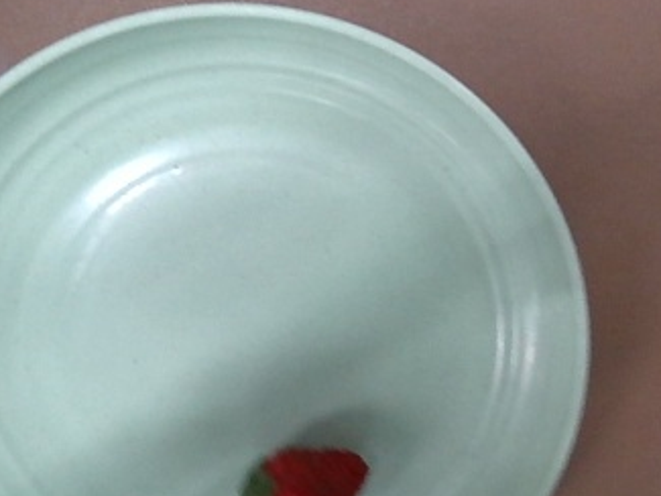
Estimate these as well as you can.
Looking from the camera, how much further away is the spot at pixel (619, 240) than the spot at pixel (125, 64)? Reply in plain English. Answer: The spot at pixel (619, 240) is farther from the camera than the spot at pixel (125, 64) by 0.033 m.
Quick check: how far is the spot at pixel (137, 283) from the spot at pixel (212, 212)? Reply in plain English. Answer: The spot at pixel (137, 283) and the spot at pixel (212, 212) are 0.031 m apart.
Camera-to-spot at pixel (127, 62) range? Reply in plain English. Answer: The distance from the camera to the spot at pixel (127, 62) comes out to 0.212 m.
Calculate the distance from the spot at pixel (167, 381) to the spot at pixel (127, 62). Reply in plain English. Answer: The spot at pixel (127, 62) lies at a distance from the spot at pixel (167, 381) of about 0.092 m.
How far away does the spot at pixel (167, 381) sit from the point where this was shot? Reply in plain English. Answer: In this image, the depth of the spot at pixel (167, 381) is roughly 0.239 m.
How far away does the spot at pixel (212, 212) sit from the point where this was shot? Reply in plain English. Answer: The scene depth at the spot at pixel (212, 212) is 0.233 m.
